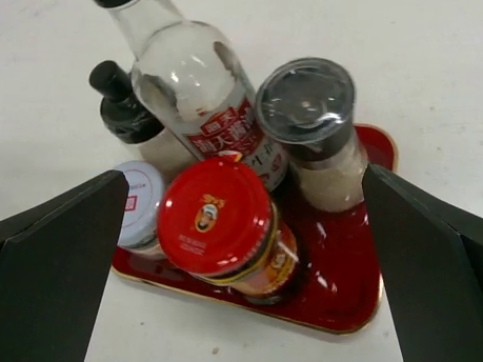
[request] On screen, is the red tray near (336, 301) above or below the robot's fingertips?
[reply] The red tray near (336, 301) appears below the robot's fingertips in the picture.
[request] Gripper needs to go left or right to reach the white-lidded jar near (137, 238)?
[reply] Left!
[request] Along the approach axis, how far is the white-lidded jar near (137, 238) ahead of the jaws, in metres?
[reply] Approximately 0.042 m.
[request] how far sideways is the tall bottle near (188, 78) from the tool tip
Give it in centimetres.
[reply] Probably 3.3 cm to the left.
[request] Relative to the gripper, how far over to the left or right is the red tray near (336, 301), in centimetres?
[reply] I'd say 6.4 cm to the right.
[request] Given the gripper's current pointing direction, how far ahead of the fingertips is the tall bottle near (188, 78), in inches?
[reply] 3.4 in along the approach axis.
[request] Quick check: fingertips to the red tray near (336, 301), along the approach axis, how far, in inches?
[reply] About 0.6 in.
